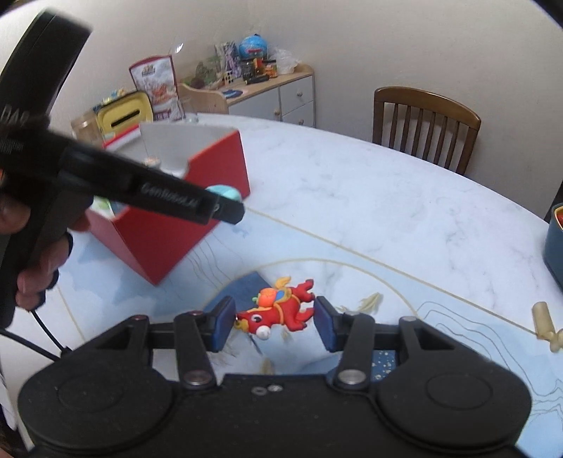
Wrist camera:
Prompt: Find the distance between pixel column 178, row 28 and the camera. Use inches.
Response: 28.9 inches.

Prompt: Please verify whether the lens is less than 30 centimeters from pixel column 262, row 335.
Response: Yes.

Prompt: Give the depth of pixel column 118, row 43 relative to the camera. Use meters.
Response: 0.581 meters.

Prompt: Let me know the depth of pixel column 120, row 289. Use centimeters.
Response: 29.5 centimeters.

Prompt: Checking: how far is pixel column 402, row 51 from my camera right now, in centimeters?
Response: 76.5 centimeters.

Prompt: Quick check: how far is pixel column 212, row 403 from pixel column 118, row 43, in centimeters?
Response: 104.0 centimeters.

